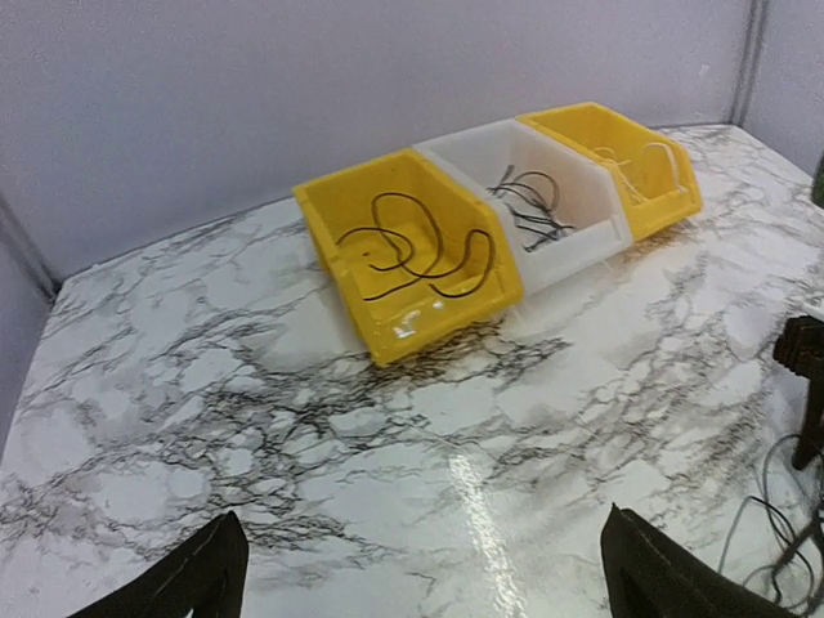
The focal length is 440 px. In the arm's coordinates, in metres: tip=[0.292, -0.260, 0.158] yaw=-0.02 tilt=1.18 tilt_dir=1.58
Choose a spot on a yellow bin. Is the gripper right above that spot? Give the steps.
Yellow bin: pixel (443, 322)
Spot straight below the gripper: (446, 601)
Gap right in the image ≈ 0.004 m
Gap up in the image ≈ 0.175 m
Image right, in the arm's axes = (cos(yaw), sin(yaw)) = (cos(-0.02), sin(-0.02)) = (1.000, -0.020)
Image up, in the arm's axes = (-sin(yaw), cos(yaw)) = (0.020, 1.000)
Move = gap right · image right + gap up · image up = 0.004 · (1.000, -0.020) + 0.175 · (0.020, 1.000) = (0.007, 0.175) m
Goal = tip + move = (0.292, -0.260) + (0.007, 0.175) = (0.299, -0.085) m
Distance to move = √(0.007² + 0.175²) = 0.175 m
Lined up (within 0.02 m)? 0.175 ≥ 0.02, so no
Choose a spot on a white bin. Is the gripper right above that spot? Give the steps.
White bin: pixel (573, 258)
Spot straight below the gripper: (446, 601)
Gap right in the image ≈ 0.110 m
Gap up in the image ≈ 0.232 m
Image right, in the arm's axes = (cos(yaw), sin(yaw)) = (cos(-0.02), sin(-0.02)) = (1.000, -0.020)
Image up, in the arm's axes = (-sin(yaw), cos(yaw)) = (0.020, 1.000)
Move = gap right · image right + gap up · image up = 0.110 · (1.000, -0.020) + 0.232 · (0.020, 1.000) = (0.115, 0.230) m
Goal = tip + move = (0.292, -0.260) + (0.115, 0.230) = (0.407, -0.030) m
Distance to move = √(0.115² + 0.230²) = 0.257 m
Lined up (within 0.02 m)? 0.257 ≥ 0.02, so no
